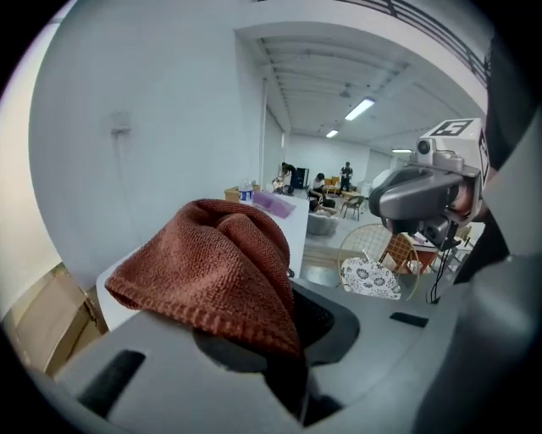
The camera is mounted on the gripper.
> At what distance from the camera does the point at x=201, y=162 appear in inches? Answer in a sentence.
From the lens, the point at x=201, y=162 is about 30.0 inches away.
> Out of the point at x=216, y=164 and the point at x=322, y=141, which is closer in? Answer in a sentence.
The point at x=216, y=164 and the point at x=322, y=141 differ in depth, and the closer of them is the point at x=216, y=164.
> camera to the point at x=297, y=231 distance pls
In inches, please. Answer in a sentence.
Measured from the camera, the point at x=297, y=231 is 21.7 inches away.
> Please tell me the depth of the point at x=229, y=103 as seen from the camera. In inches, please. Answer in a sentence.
Seen from the camera, the point at x=229, y=103 lies at a depth of 34.6 inches.
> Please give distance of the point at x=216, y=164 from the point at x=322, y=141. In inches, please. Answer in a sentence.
The distance of the point at x=216, y=164 from the point at x=322, y=141 is about 185.4 inches.
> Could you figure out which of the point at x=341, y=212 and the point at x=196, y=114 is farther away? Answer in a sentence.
Between the point at x=341, y=212 and the point at x=196, y=114, the more distant from the lens is the point at x=341, y=212.
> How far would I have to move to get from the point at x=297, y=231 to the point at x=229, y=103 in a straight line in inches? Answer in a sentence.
The point at x=297, y=231 and the point at x=229, y=103 sit about 47.6 inches from each other.
